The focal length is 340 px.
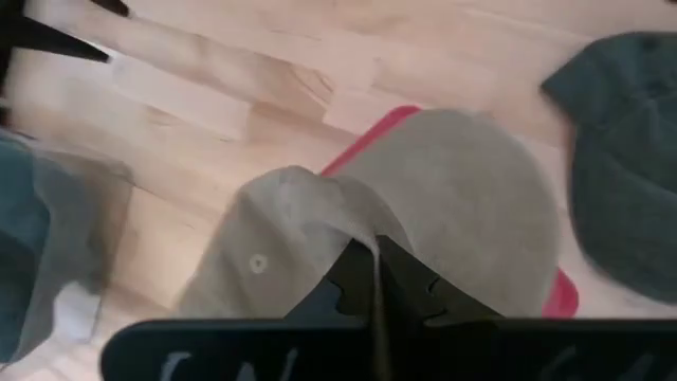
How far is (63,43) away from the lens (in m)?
0.215

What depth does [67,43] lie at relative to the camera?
0.711 feet

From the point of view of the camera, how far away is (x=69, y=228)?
34.7 cm

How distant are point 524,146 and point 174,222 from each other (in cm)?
36.1

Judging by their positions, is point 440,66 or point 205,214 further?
point 205,214

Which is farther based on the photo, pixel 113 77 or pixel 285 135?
pixel 113 77

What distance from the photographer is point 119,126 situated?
1.320 ft

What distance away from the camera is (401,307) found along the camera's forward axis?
69 mm

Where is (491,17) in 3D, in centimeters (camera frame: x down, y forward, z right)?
(-15.7, 30.2, 13.4)

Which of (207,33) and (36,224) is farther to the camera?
(207,33)

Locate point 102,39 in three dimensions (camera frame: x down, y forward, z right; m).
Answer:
(-0.187, 0.411, -0.290)

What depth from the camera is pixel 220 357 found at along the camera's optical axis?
0.115 ft

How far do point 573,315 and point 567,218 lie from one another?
8.0cm

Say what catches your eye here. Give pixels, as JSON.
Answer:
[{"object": "soft khaki fabric hat", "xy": [445, 201]}]

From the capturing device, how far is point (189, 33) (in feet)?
1.244

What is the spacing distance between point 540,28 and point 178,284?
43.6 centimetres

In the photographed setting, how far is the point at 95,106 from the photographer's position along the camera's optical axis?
412mm

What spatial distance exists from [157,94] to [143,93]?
0.065ft
